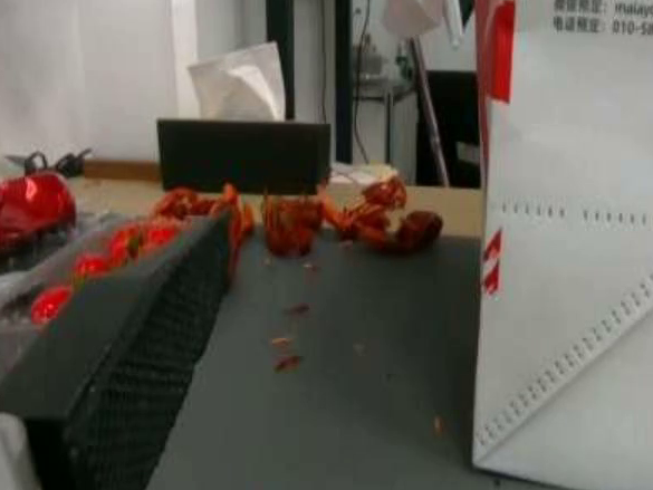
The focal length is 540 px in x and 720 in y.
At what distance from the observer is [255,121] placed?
0.82 m

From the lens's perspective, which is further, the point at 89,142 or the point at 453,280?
the point at 89,142

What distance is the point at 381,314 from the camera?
16.88 inches

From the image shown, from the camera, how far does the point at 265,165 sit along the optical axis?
795 millimetres

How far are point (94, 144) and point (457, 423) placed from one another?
0.79 meters

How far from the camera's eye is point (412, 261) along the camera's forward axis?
52.7 centimetres

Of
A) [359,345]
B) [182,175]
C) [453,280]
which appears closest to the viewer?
[359,345]

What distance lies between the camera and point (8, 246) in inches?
21.72

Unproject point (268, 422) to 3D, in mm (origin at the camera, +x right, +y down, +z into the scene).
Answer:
(-31, 75, 319)

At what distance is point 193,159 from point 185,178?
25 mm

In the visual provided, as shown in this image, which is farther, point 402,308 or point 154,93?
point 154,93

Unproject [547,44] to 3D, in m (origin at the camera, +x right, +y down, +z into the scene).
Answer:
(0.093, -0.064, 0.211)

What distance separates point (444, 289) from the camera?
46.5cm

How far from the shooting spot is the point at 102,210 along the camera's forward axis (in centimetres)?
73.4

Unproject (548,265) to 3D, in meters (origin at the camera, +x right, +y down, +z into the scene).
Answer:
(0.098, 0.007, 0.225)

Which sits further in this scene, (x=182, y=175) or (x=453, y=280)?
(x=182, y=175)

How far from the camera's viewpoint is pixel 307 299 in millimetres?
462

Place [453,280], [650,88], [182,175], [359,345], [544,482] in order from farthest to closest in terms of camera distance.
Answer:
1. [182,175]
2. [453,280]
3. [359,345]
4. [544,482]
5. [650,88]

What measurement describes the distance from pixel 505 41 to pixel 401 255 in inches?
13.11

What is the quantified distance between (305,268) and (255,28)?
0.69m

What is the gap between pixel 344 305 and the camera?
44.5cm

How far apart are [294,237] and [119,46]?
0.48 m

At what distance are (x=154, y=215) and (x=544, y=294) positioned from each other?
17.81 inches
